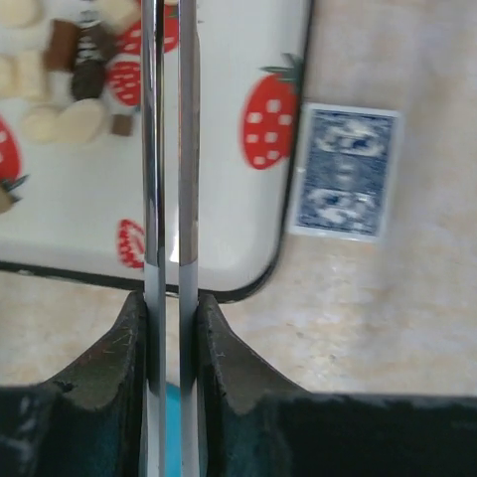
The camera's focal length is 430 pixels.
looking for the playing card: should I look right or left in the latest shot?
right

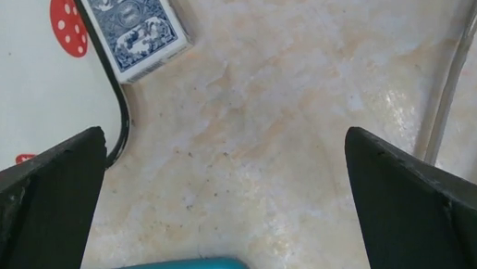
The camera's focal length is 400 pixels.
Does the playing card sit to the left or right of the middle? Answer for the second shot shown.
left

